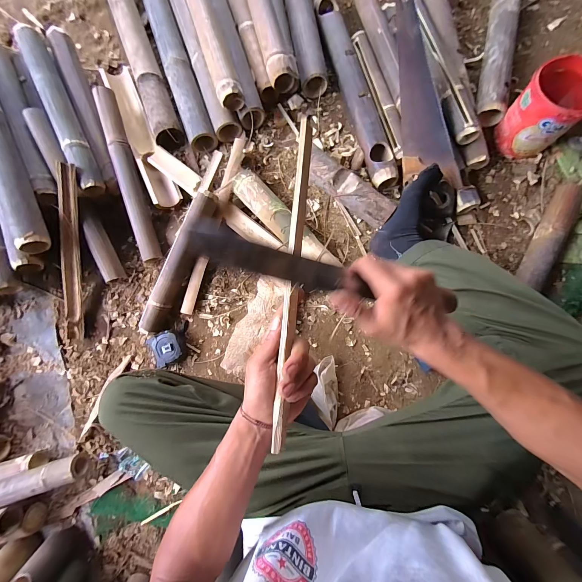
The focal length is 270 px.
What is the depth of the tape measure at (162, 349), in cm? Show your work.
Edges: (160, 332), (172, 365)
Physical span ≈ 8.9 cm
Apparent span = √((172 − 160)² + (365 − 332)²) = 35 px
Distance = focal length × physical span ÷ apparent span = 270 × 8.9 ÷ 35 = 68.7 cm
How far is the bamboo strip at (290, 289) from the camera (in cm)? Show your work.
Edges: (308, 119), (276, 453)
Physical span ≈ 39.4 cm
Apparent span = √((308 − 276)² + (453 − 119)²) = 336 px
Distance = focal length × physical span ÷ apparent span = 270 × 39.4 ÷ 336 = 31.7 cm
